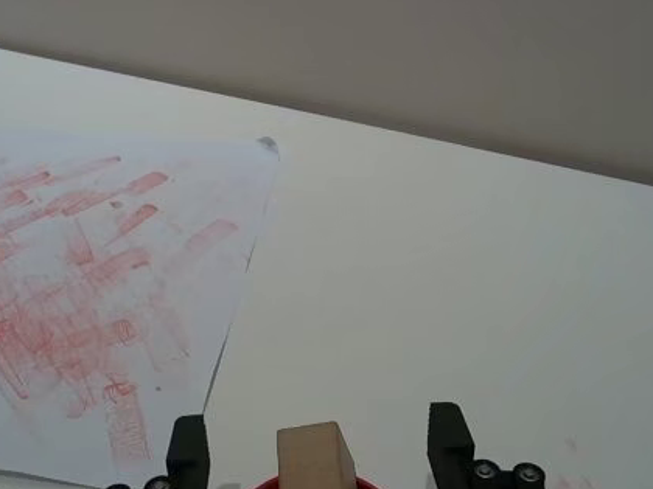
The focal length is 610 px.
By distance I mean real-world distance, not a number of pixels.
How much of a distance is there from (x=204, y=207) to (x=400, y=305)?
0.370 feet

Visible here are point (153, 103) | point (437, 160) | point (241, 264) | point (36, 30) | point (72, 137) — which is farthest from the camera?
point (36, 30)

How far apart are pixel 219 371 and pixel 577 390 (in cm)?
13.8

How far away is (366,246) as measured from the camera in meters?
0.290

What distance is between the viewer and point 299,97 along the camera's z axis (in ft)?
1.272

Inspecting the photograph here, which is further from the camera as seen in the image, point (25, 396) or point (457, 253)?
point (457, 253)

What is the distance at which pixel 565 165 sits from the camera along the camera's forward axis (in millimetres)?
345

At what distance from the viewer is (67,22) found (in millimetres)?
414

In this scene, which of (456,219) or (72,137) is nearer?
(456,219)

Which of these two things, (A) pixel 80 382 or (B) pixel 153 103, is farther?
(B) pixel 153 103

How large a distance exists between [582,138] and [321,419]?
21.2 centimetres

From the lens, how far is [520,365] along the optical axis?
0.794 ft

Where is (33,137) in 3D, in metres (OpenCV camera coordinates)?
(-0.172, -0.063, 0.355)

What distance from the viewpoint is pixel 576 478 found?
20.8 cm

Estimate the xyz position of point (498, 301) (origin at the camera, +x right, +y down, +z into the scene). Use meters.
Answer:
(0.074, 0.025, 0.265)

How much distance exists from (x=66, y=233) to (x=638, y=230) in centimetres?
27.3

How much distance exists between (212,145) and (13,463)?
19.9 cm

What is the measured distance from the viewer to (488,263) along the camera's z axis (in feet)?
0.919

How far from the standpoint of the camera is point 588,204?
30.4cm

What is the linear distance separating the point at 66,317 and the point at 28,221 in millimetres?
73

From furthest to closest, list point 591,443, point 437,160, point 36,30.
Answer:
point 36,30
point 437,160
point 591,443

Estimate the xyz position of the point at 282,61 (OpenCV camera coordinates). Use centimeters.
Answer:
(-2.7, -11.1, 37.7)

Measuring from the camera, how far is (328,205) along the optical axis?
30.9 cm
